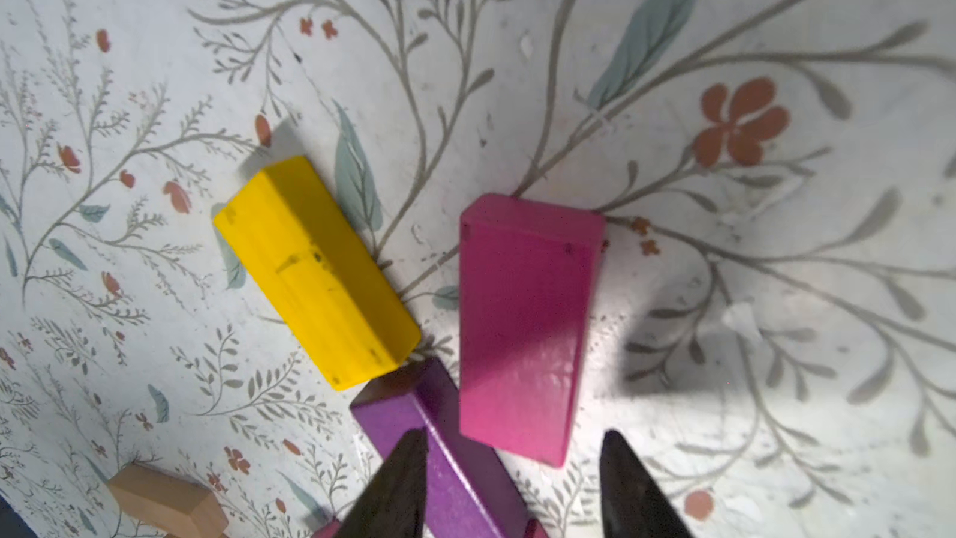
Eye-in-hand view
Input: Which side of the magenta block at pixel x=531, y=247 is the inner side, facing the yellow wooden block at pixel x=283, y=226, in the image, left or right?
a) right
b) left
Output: b
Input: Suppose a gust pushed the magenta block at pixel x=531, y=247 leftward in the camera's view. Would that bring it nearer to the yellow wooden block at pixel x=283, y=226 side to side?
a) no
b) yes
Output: b
